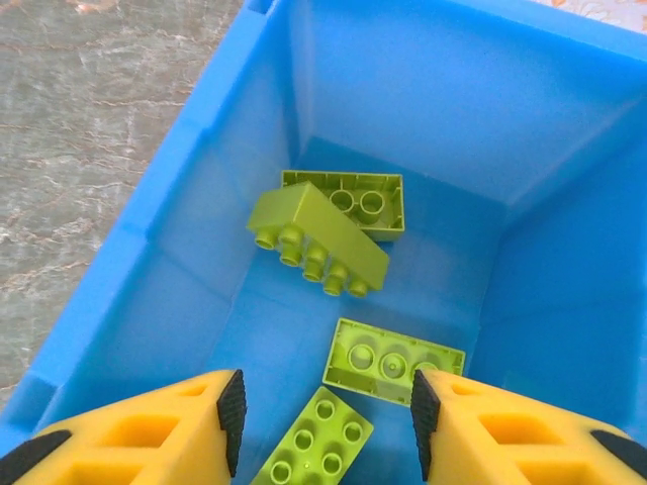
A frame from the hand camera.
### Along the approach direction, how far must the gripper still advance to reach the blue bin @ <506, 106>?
102 mm more.

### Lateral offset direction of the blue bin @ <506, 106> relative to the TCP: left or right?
Going by the photo, right.

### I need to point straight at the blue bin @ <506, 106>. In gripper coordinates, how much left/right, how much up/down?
Go 74 mm to the right and 51 mm up.

